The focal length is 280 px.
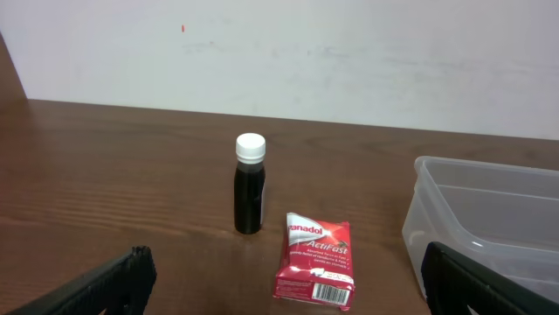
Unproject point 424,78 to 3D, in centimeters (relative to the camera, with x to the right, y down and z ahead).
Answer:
(27.7, -15.6, 55.0)

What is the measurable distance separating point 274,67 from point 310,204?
29.3 cm

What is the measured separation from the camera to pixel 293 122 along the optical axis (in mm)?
599

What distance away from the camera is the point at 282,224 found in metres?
0.342

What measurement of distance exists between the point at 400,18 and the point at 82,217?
0.568 meters

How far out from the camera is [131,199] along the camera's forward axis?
0.361 metres

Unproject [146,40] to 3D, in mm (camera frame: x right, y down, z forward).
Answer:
(-253, -219, 525)

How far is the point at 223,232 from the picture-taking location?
0.326m

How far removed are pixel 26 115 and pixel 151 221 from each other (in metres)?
0.426

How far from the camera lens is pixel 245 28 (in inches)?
20.06

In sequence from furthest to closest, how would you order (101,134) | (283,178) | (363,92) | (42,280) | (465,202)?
(363,92) → (101,134) → (283,178) → (465,202) → (42,280)

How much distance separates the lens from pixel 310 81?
558 millimetres

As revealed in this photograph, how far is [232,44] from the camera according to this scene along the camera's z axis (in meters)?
0.525

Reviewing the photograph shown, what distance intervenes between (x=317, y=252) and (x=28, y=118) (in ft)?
1.962

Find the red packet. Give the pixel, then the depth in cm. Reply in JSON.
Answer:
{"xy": [315, 259], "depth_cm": 25.9}

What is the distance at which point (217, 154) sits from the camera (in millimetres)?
468

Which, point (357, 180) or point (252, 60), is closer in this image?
point (357, 180)

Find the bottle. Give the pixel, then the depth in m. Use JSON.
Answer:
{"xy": [251, 185], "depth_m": 0.293}
